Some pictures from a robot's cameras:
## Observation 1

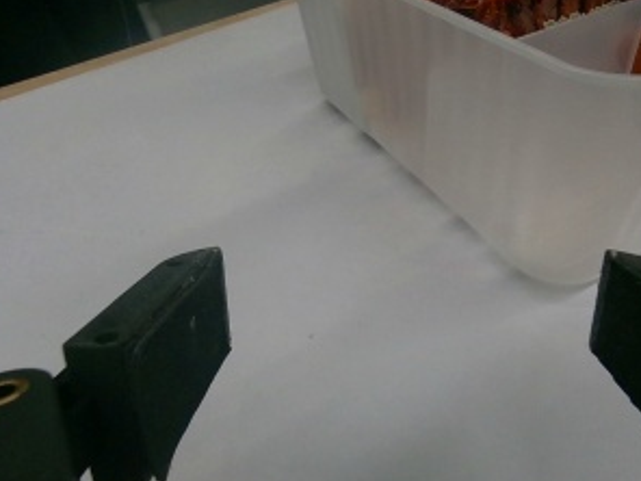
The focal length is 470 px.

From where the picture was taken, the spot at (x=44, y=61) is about 1.48 m away.
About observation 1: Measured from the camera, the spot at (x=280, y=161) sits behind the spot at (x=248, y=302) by 0.07 m.
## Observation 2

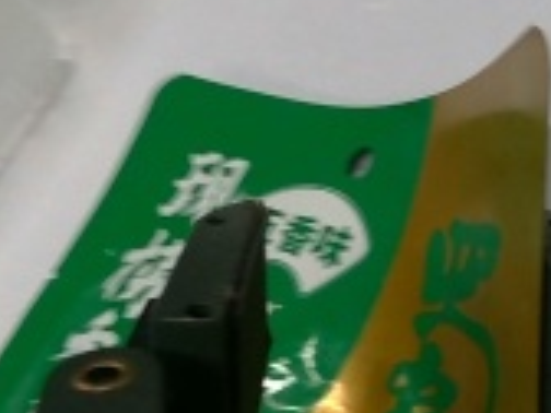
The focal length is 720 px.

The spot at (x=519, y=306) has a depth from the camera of 0.09 m.
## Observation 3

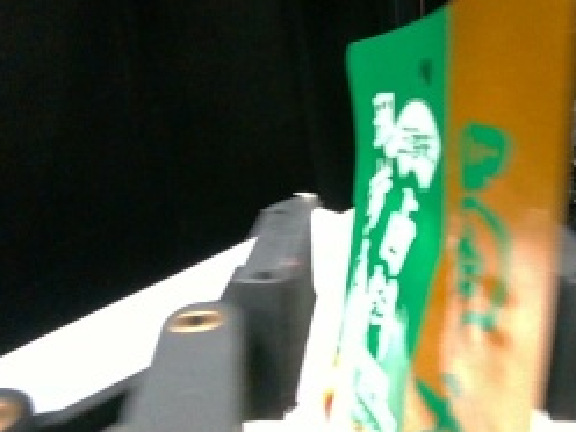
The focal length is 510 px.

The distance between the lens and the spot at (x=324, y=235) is 0.54 m.
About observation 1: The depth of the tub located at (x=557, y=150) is 0.13 m.
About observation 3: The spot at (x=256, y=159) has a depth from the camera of 1.27 m.
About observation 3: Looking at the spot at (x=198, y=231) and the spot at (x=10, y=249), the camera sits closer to the spot at (x=10, y=249).
